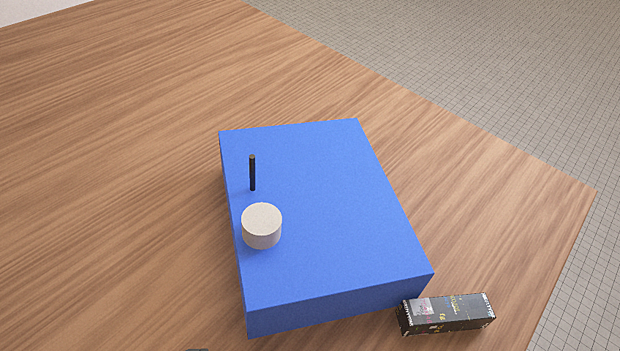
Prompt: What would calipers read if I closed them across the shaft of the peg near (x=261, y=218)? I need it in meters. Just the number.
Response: 0.034

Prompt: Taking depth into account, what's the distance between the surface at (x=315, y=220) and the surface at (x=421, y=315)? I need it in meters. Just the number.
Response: 0.125

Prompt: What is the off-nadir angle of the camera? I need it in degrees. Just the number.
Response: 42

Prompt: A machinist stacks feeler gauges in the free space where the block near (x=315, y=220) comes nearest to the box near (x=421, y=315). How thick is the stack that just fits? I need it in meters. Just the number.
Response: 0.004

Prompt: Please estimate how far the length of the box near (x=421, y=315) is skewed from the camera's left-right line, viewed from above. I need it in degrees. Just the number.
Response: 7

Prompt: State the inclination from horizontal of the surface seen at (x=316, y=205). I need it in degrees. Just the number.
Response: 0

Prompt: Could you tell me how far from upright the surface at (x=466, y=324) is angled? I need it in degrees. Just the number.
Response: 1

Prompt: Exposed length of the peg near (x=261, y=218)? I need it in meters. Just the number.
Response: 0.022

